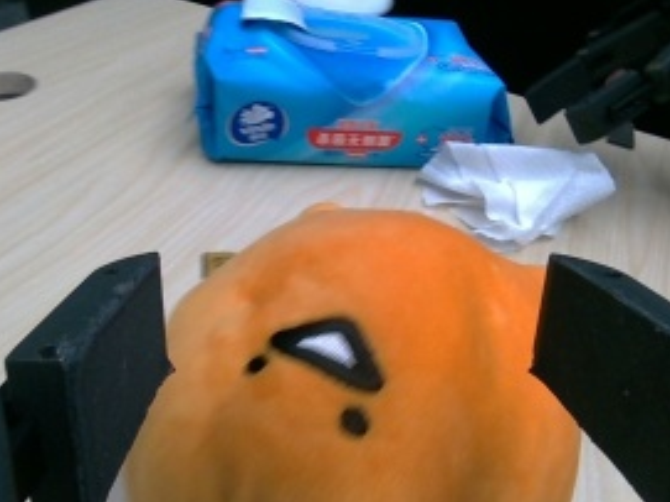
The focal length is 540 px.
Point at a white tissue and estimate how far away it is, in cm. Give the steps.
Location: (513, 189)
Endpoints: (422, 190), (590, 205)
Apparent size = sqrt((590 - 422)**2 + (205 - 190)**2) = 169 px
True size ~ 9.8 cm
Distance = focal length * true size / apparent size = 540 * 9.8 / 169 = 31.3 cm
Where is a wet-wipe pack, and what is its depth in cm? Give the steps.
Location: (332, 87)
Endpoints: (195, 71), (499, 83)
Apparent size = sqrt((499 - 195)**2 + (83 - 71)**2) = 304 px
True size ~ 18.7 cm
Distance = focal length * true size / apparent size = 540 * 18.7 / 304 = 33.2 cm
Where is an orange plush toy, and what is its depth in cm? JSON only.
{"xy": [357, 424], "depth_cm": 11.0}
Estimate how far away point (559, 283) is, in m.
0.093
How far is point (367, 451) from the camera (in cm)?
10.8
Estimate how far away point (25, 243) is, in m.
0.278
